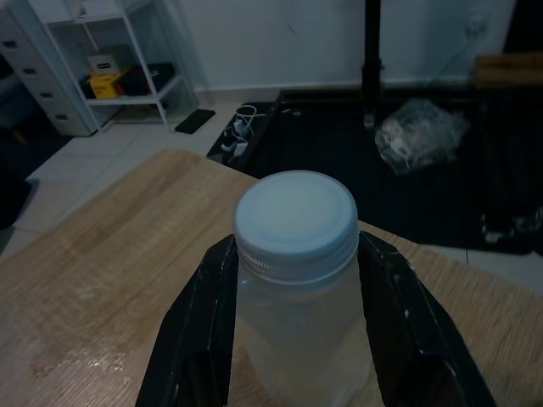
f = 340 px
Taking the top-left corner as the origin, which would have the maximum y pixel coordinate, the bottle at (300,311) or the white cap at (294,220)? the bottle
If you cropped rows off the bottom of the photo one at a time, which of the white cap at (294,220) or the bottle at (300,311) would disappear first? the bottle
